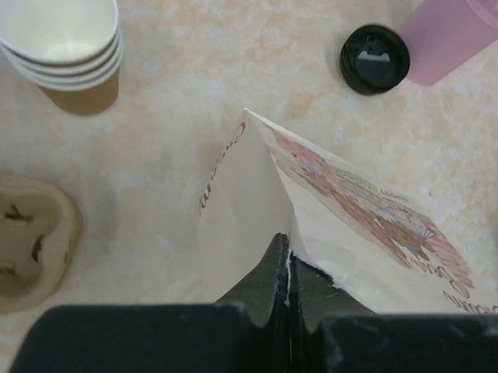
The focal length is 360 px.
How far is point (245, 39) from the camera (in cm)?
45.7
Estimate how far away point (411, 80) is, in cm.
53.7
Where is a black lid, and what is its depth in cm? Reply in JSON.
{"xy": [374, 55], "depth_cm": 48.9}
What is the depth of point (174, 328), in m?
0.03
